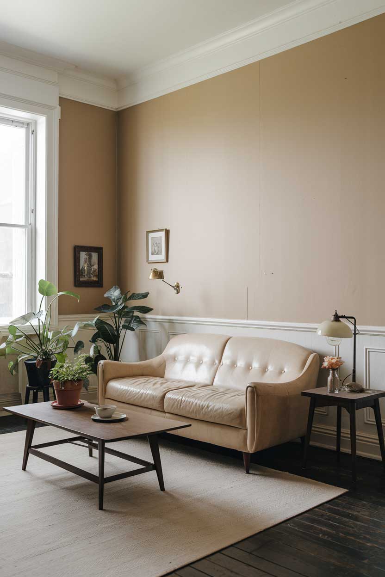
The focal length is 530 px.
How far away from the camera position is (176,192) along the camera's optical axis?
18.6ft

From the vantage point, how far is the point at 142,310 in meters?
5.68

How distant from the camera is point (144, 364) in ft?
16.6

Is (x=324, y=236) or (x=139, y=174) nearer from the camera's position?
(x=324, y=236)

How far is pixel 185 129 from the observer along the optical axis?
558cm

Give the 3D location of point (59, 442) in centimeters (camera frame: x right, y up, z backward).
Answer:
(-91, -105, -363)

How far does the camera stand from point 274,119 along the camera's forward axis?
470 cm

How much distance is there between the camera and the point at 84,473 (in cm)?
318

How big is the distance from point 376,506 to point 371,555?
63cm

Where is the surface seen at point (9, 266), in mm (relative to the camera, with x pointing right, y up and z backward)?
(-1952, 239, -5672)

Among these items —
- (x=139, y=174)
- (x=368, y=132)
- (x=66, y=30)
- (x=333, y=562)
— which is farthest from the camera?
(x=139, y=174)

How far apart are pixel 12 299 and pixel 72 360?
94 cm

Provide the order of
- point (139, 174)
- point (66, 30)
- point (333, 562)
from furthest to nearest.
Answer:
point (139, 174) > point (66, 30) > point (333, 562)

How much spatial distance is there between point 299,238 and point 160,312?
1.95 meters

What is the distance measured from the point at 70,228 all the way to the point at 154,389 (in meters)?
2.46

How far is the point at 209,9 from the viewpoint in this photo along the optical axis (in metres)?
4.64

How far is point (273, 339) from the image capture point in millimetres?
4453

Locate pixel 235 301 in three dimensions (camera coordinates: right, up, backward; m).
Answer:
(0.40, -0.12, -5.02)

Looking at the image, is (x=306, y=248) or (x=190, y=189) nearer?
(x=306, y=248)

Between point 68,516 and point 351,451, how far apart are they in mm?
1795

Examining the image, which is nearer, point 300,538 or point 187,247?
point 300,538

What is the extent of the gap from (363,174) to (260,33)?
5.77 ft

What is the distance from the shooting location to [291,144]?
4566 mm
